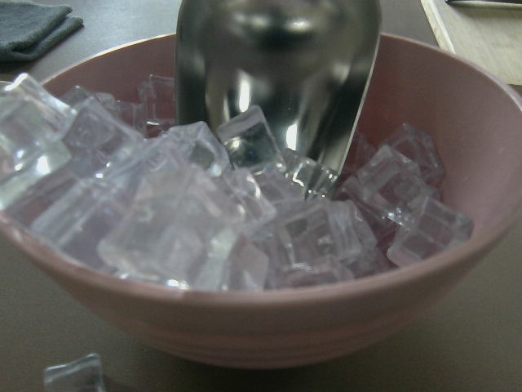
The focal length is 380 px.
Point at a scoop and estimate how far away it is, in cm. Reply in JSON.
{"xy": [296, 59], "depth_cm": 17.8}
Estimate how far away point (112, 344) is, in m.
0.188
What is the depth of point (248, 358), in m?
0.113
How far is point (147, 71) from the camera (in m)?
0.215
